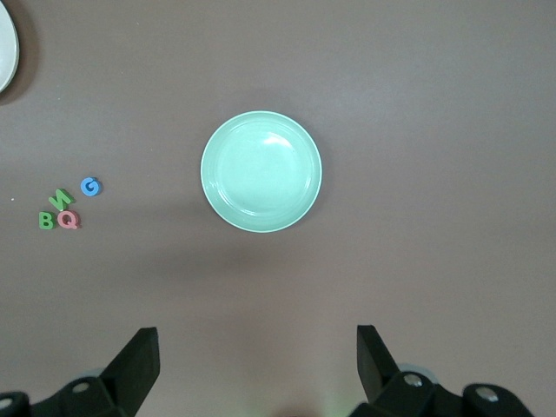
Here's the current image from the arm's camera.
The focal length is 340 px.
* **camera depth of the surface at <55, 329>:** 64.2cm
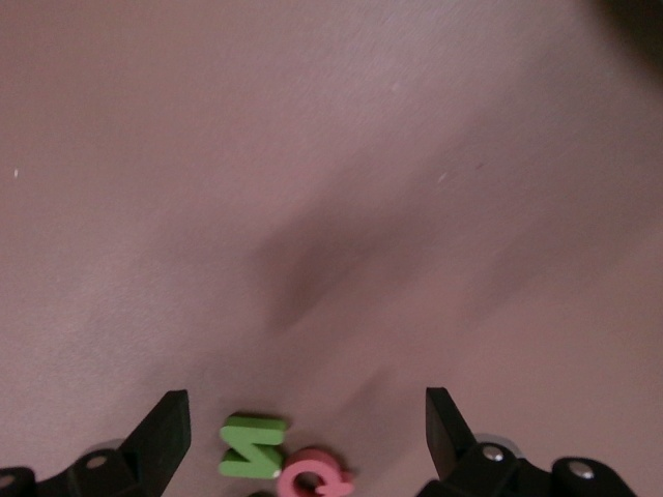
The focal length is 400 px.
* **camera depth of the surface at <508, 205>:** 18.7cm
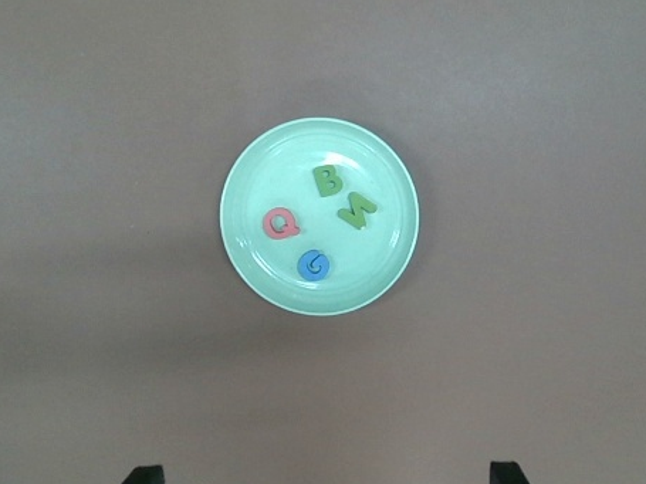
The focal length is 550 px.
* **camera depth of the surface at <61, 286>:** 60.6cm
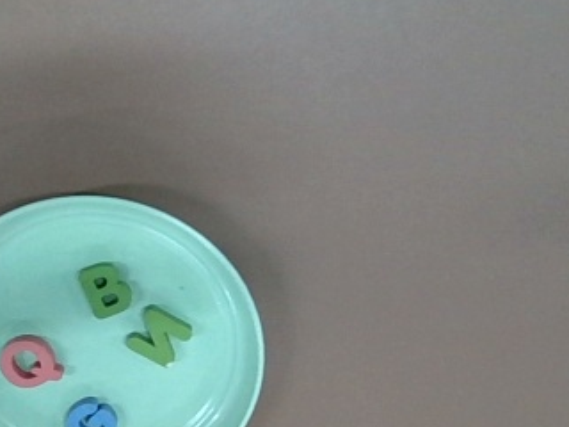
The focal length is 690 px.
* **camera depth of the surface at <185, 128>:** 38.3cm
